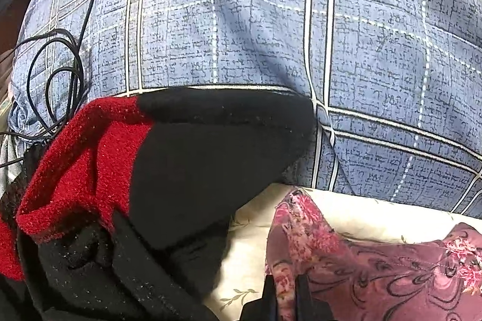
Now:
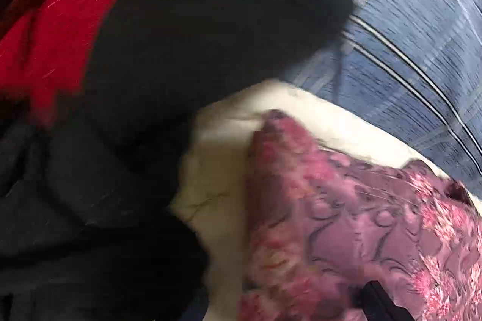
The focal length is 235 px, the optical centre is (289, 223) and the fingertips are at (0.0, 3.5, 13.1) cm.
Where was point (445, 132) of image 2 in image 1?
[477, 181]
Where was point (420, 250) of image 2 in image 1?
[455, 319]
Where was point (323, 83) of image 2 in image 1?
[334, 179]
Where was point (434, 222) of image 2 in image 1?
[479, 283]
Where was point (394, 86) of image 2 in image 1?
[399, 157]
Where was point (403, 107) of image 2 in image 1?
[420, 175]
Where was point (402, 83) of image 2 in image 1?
[406, 150]
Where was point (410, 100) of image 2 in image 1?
[424, 165]
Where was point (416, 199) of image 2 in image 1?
[451, 262]
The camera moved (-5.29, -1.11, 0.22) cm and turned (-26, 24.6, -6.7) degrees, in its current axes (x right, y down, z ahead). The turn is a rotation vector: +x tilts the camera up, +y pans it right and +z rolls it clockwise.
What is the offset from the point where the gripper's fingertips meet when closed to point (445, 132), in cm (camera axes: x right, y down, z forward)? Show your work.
Match in image 1: (477, 181)
Lens distortion: large, but it mostly cancels out here
With the camera's turn undone = (477, 181) rotated by (26, -24.6, 6.7) degrees = (373, 94)
Shift in x = 373 - 445 = -72 px
Pixels from centre = 373 - 289 = 84 px
Depth = (focal length * move right - pixels from centre * move ahead) / shift = (235 * (-5.29) - 84 * 0.22) / (-72) = (-1243.15 - 18.48) / (-72) = -1261.63 / (-72) = 17.5 cm
Right of the camera ≈ 14.9 cm
Down from the camera ≈ -8.7 cm
From the fingertips = (right, down, depth) - fingertips = (14.9, -8.7, 17.5) - (0.0, 3.5, 13.1) = (14.9, -12.2, 4.4) cm
Would closing now pinch that exact spot? no
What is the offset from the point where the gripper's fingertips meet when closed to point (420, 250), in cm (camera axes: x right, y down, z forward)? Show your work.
Match in image 1: (455, 319)
Lens distortion: too large to triangulate
Depth by eye ≈ 14.8 cm
Right of the camera ≈ 9.4 cm
Down from the camera ≈ 2.0 cm
From the fingertips = (right, down, depth) - fingertips = (9.4, 2.0, 14.8) - (0.0, 3.5, 13.1) = (9.4, -1.5, 1.7) cm
Would closing now pinch that exact spot? no
